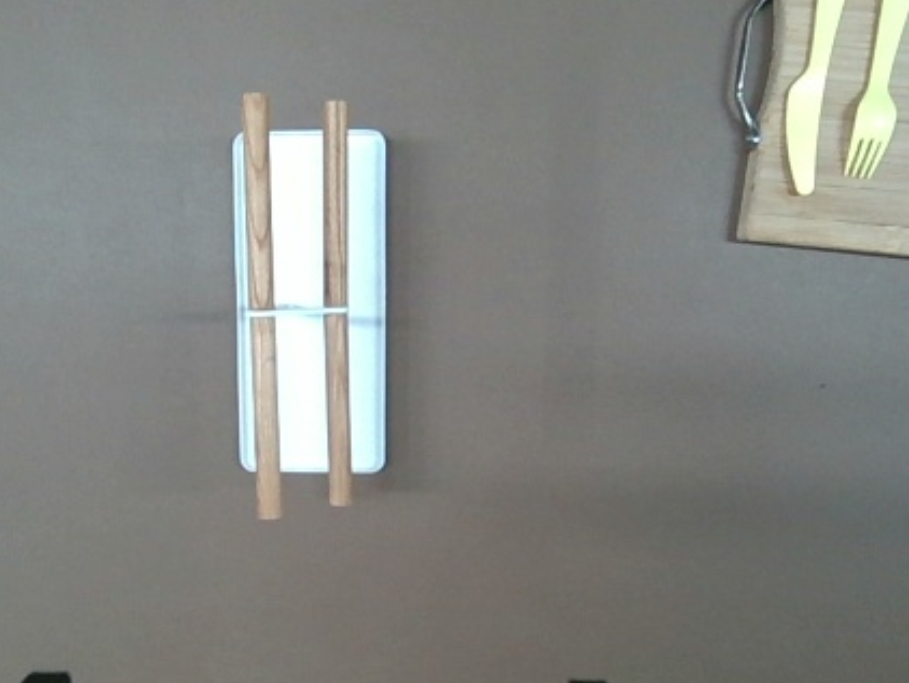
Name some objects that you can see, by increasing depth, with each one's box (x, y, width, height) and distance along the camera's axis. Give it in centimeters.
wooden stick: [241, 93, 41, 426], 45.4 cm
white rectangular tray: [233, 129, 153, 345], 55.7 cm

